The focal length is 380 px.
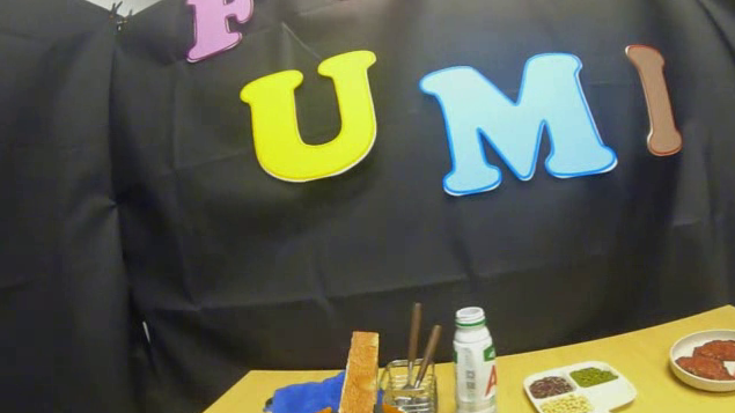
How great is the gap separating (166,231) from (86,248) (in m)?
0.241

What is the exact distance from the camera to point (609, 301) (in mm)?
665

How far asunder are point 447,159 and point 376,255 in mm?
264

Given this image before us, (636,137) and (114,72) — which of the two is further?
(114,72)

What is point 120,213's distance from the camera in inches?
36.05

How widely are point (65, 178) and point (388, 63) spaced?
34.34 inches

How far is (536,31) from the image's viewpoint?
70.5cm

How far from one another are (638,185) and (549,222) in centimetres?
23.5

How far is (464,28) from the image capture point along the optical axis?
74.5cm

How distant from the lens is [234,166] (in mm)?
839

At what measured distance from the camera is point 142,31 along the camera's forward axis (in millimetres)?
963

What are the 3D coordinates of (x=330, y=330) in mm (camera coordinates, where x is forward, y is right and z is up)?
(774, -80, -304)

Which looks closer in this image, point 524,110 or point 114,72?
point 524,110

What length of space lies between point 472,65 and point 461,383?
690 millimetres

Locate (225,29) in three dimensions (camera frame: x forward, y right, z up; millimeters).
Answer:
(885, -378, 574)

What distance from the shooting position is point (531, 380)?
1.754ft

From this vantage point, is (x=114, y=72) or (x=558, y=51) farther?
(x=114, y=72)

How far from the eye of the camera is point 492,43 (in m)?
0.727

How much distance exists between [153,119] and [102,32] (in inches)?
20.70

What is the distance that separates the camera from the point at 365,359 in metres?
0.166

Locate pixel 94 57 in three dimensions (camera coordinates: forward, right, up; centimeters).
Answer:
(89.2, -85.7, 60.0)
